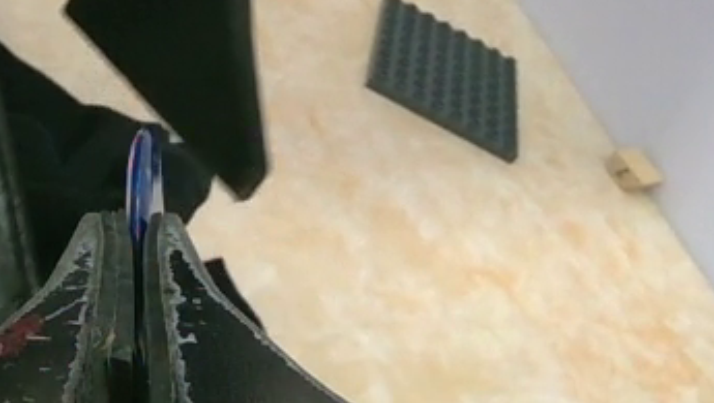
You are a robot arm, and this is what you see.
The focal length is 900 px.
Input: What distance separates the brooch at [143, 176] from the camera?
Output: 5.9 in
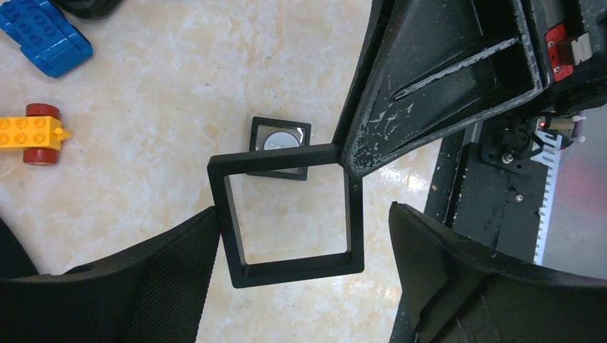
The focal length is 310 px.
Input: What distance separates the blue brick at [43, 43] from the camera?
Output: 12.5 in
